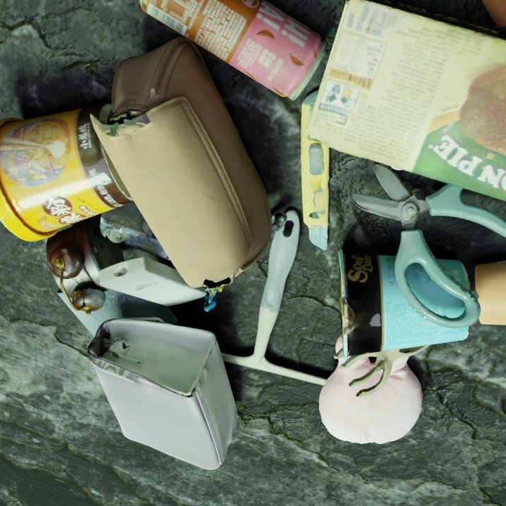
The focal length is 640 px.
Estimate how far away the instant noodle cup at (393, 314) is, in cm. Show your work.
Edge pixels: (340, 283), (469, 283)
Actual size across the line of sight ≈ 12.8 cm
Apparent size = 469 - 340 = 129 px
Distance from the camera = focal length × actual size / apparent size = 640 × 12.8 / 129 = 63.5 cm
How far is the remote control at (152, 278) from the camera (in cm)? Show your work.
Edge pixels: (107, 267), (204, 296)
Actual size across the line of sight ≈ 10.7 cm
Apparent size = √((204 - 107)² + (296 - 267)²) = 101 px
Distance from the camera = focal length × actual size / apparent size = 640 × 10.7 / 101 = 67.8 cm
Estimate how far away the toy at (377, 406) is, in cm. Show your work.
Edge pixels: (318, 398), (423, 398)
Actual size across the line of sight ≈ 12.0 cm
Apparent size = 423 - 318 = 105 px
Distance from the camera = focal length × actual size / apparent size = 640 × 12.0 / 105 = 73.1 cm
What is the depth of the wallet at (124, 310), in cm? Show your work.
Edge pixels: (57, 292), (176, 322)
Actual size across the line of sight ≈ 14.7 cm
Apparent size = √((176 - 57)² + (322 - 292)²) = 123 px
Distance from the camera = focal length × actual size / apparent size = 640 × 14.7 / 123 = 76.5 cm
